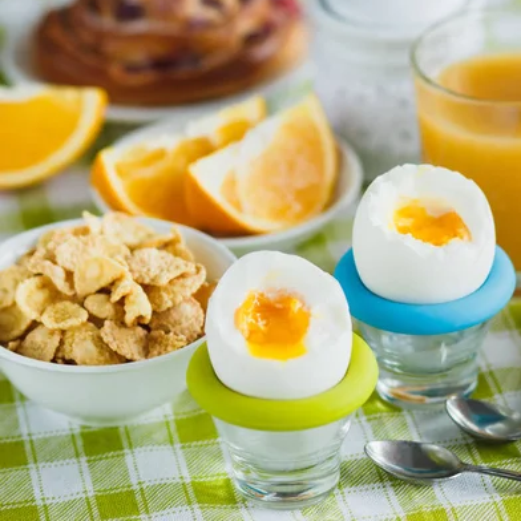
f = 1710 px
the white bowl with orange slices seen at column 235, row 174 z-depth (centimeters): 69.2
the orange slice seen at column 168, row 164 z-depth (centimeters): 70.4
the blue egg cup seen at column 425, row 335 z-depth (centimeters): 59.6
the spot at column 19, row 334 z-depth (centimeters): 59.6
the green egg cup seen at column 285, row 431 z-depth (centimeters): 54.3
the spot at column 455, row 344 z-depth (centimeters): 60.8
